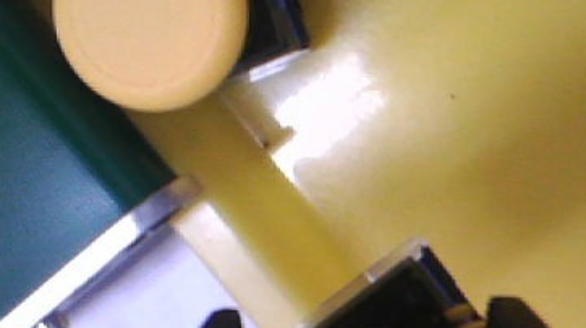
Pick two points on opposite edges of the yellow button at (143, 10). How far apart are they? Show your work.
Real size ≈ 3.8 cm
Endpoints: (54, 10), (246, 10)
Size in the image = 246 − 54 = 192 px
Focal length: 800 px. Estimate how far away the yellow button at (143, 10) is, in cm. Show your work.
Depth = focal length × real size ÷ size in the image = 800 × 3.8 ÷ 192 = 15.8 cm
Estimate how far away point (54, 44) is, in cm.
17.6
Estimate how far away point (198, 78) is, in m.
0.16
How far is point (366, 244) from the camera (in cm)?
23.4
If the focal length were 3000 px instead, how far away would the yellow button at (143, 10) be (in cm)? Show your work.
Depth = focal length × real size ÷ size in the image = 3000 × 3.8 ÷ 192 = 59.4 cm
